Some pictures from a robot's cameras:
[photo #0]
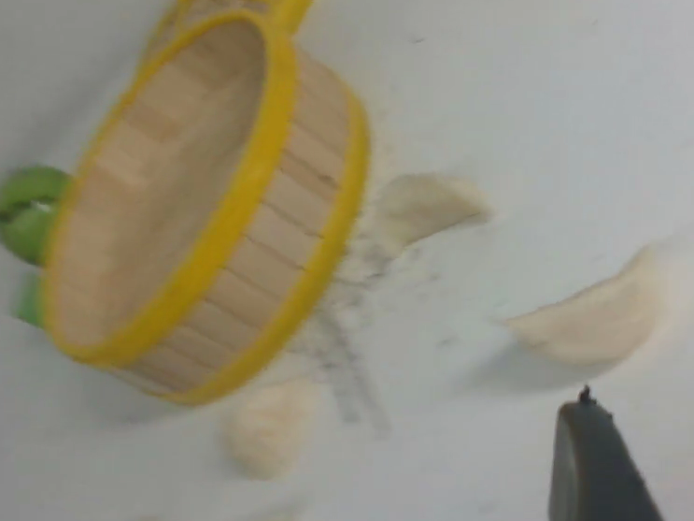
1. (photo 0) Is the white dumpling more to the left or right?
right
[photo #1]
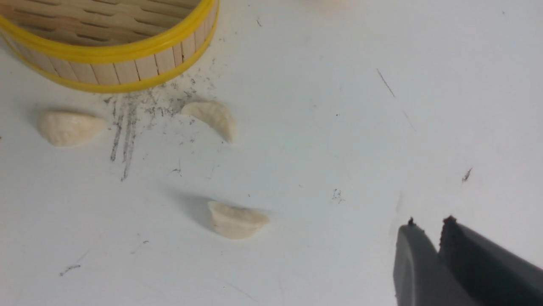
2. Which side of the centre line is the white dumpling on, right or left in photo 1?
left
